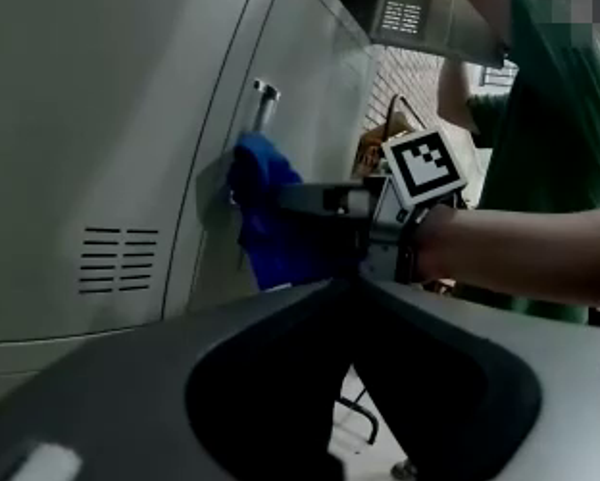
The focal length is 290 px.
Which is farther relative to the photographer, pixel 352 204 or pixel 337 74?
pixel 337 74

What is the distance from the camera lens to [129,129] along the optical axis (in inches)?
8.31

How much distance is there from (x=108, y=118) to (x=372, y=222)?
23.2 centimetres

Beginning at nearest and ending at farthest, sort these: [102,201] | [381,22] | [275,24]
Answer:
[102,201], [275,24], [381,22]

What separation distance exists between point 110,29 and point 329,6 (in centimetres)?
29.5

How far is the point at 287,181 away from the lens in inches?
11.65

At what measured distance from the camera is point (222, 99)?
0.860 ft

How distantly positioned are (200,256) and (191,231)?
0.034 meters

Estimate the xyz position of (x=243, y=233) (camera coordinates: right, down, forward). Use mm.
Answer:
(-59, -6, 313)

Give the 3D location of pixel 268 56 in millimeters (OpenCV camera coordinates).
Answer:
(-42, -199, 279)

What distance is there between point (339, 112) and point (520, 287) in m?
0.353

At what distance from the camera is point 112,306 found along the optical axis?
0.861ft

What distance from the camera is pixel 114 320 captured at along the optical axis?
0.269 m

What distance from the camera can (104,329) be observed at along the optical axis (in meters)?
0.264

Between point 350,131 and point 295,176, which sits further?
point 350,131

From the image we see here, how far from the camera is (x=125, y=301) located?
0.272 metres

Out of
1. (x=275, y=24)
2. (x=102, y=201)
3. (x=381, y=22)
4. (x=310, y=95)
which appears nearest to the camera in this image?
(x=102, y=201)

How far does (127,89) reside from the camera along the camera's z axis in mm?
194

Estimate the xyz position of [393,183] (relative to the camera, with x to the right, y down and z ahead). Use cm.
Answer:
(8.2, -4.8, 24.6)

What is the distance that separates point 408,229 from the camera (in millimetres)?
249

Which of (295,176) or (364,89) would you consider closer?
(295,176)

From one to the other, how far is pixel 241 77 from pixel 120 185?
15.6 cm

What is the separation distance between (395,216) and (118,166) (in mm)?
234
